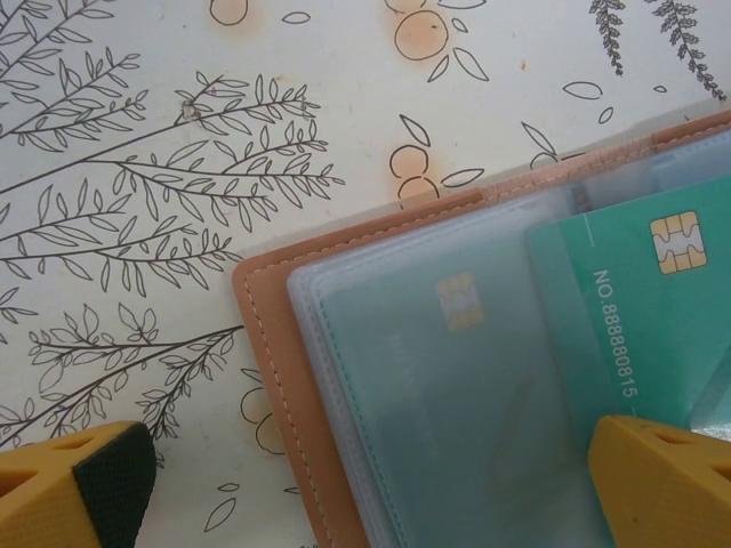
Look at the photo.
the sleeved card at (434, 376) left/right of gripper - Right
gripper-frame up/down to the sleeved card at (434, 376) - Up: 1.2 centimetres
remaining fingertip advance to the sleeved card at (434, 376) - 0.6 centimetres
